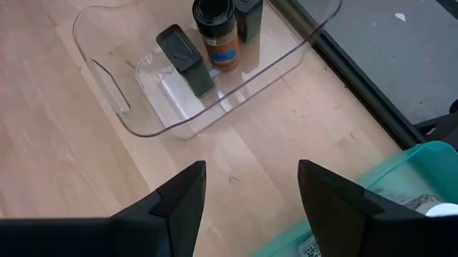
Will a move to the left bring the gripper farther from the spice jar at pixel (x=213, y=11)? no
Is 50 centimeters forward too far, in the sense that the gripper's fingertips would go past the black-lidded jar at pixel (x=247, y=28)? yes
